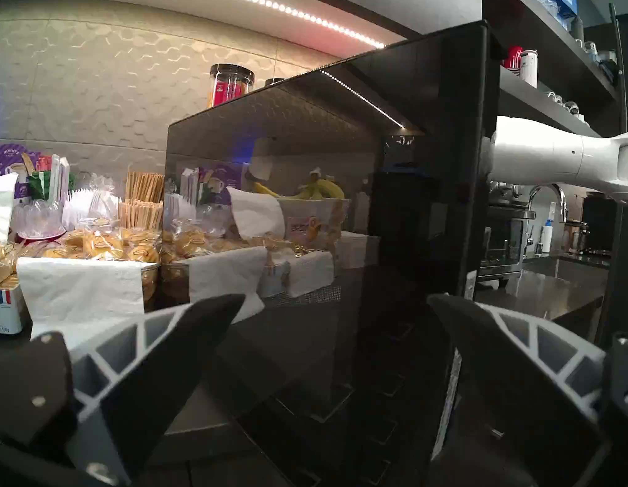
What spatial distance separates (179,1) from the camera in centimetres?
62.1

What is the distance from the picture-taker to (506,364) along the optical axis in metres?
0.07

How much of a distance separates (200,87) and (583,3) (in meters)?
2.83

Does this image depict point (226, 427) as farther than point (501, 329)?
Yes

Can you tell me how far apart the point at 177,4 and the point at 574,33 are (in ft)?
5.65

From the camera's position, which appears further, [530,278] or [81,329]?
[530,278]

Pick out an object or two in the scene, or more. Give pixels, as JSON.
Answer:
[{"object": "door", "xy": [309, 213]}]

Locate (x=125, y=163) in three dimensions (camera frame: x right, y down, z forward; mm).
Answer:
(-467, -191, 712)

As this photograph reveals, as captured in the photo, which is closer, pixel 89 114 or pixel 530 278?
pixel 89 114

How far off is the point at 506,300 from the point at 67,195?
3.504 ft

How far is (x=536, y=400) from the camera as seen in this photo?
0.195ft

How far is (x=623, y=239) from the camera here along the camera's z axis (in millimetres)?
710

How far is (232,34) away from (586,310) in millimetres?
1249

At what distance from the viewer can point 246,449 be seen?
1.018ft

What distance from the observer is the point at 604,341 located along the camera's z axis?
768 mm

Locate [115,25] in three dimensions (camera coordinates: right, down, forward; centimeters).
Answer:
(-49.9, -52.5, 62.4)

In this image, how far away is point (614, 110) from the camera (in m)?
1.31

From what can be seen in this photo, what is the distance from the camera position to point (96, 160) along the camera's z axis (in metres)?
0.68
